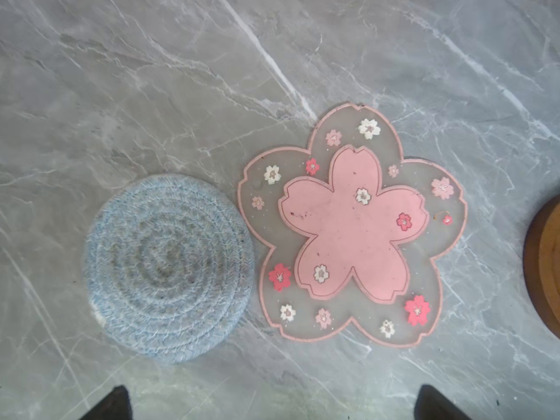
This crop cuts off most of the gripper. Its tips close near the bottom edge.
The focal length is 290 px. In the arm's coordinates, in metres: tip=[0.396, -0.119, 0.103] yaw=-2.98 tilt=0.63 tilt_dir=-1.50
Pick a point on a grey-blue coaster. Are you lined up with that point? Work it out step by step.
Grey-blue coaster: at (168, 269)
Where the gripper would land, going straight down: (261, 349)
Offset right in the image: about -0.058 m
Offset up in the image: about 0.047 m
Image right, in the arm's axes = (cos(yaw), sin(yaw)) = (cos(-2.98), sin(-2.98)) = (-0.987, -0.161)
Image up, in the arm's axes = (-sin(yaw), cos(yaw)) = (0.161, -0.987)
Move = offset right * image right + offset up * image up = -0.058 * (-0.987, -0.161) + 0.047 * (0.161, -0.987) = (0.065, -0.037) m
Target = tip + move = (0.396, -0.119) + (0.065, -0.037) = (0.461, -0.156) m
Length of the move = sqrt(0.065^2 + (-0.037)^2) = 0.075 m
Lined up (within 0.02 m)? 0.075 >= 0.02, so no
